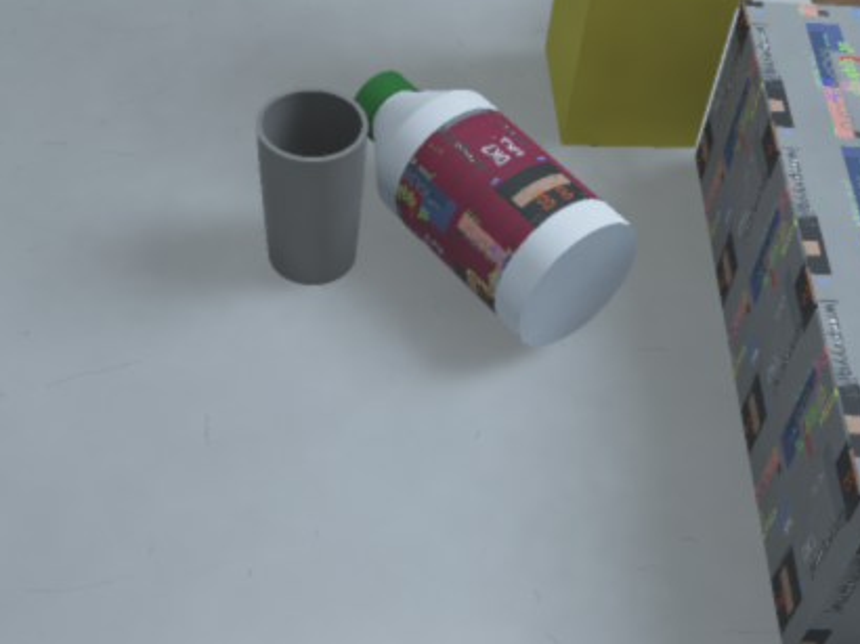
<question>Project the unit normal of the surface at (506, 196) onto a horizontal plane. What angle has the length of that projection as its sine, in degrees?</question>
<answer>24</answer>
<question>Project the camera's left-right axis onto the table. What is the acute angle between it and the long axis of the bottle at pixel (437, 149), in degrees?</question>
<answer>52</answer>
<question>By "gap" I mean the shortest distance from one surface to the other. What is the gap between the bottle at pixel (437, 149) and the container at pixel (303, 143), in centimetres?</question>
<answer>0.9</answer>
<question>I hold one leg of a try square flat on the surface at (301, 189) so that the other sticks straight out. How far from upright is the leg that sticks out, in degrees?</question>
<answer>88</answer>
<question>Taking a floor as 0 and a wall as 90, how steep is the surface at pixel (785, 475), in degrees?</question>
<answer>90</answer>
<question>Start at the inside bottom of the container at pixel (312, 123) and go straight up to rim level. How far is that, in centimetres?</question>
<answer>6.9</answer>
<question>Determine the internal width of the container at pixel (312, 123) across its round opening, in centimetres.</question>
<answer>3.9</answer>
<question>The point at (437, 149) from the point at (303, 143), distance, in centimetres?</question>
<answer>5.6</answer>
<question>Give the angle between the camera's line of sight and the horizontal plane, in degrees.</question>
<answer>49</answer>
